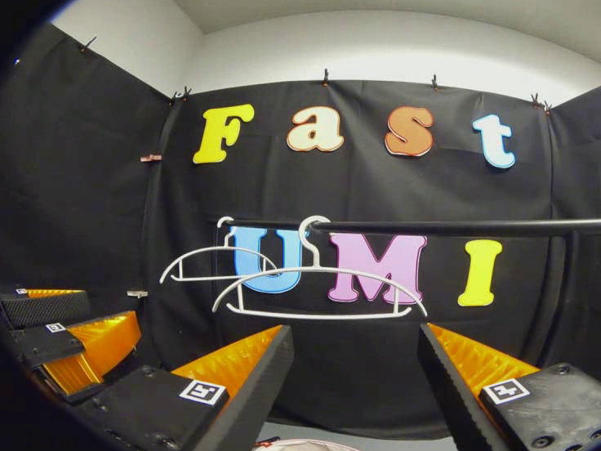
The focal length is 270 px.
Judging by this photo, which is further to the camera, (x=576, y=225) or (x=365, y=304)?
(x=365, y=304)

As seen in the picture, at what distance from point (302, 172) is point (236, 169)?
0.29 metres

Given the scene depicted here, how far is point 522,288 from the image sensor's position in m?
0.76

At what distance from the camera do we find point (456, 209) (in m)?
0.86

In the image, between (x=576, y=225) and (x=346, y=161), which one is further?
(x=346, y=161)

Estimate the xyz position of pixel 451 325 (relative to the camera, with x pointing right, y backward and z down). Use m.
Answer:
(0.566, -0.832, 0.460)

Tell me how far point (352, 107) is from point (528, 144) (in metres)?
0.84

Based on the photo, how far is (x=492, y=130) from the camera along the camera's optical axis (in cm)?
84.6

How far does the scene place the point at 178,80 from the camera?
56.40 inches

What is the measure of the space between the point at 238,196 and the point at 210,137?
0.37 meters

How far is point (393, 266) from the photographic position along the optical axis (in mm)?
912

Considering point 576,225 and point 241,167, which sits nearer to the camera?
point 576,225

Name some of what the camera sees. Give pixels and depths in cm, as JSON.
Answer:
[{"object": "black rail", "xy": [475, 226], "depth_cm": 22.5}]

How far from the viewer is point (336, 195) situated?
0.98 meters

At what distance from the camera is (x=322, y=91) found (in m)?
1.05

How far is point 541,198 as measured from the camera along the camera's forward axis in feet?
2.49

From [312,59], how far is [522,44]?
1.66 metres

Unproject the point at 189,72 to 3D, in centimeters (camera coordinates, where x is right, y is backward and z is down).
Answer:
(-84.9, -142.5, -116.5)
